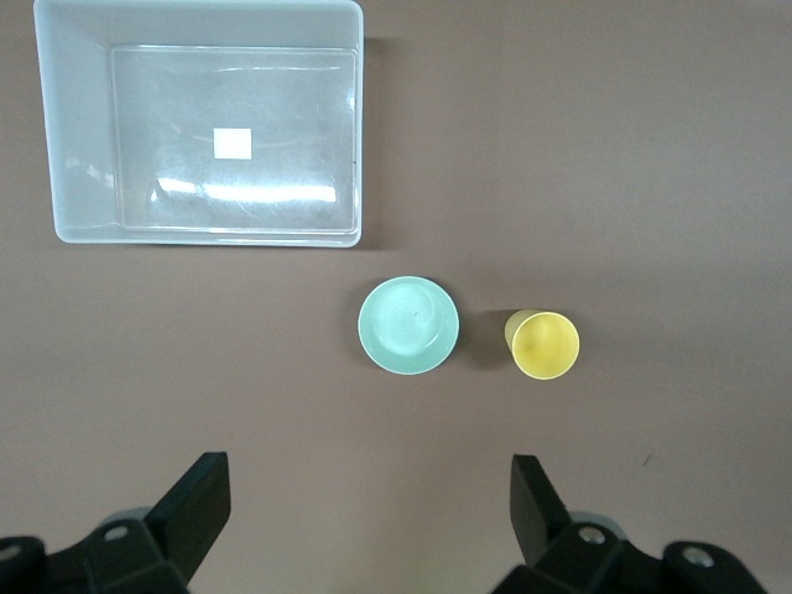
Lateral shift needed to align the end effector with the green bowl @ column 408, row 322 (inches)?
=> Roughly 0.8 inches to the right for the green bowl.
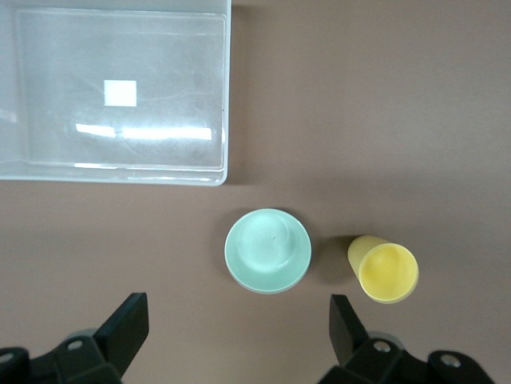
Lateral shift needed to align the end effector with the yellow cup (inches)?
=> Roughly 7.4 inches to the right for the yellow cup.
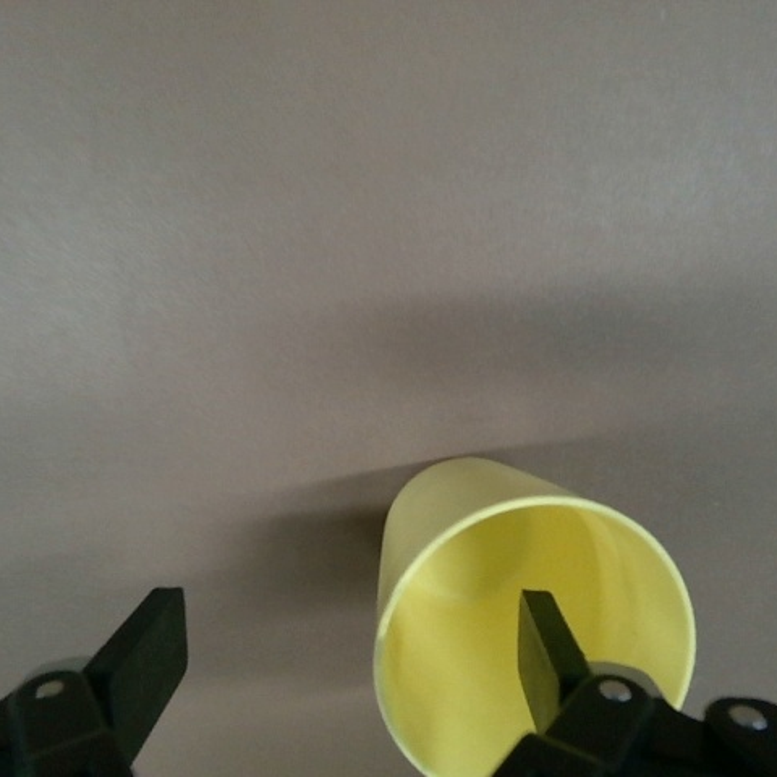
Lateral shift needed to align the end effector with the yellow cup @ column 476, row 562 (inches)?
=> Roughly 1.6 inches to the right for the yellow cup.
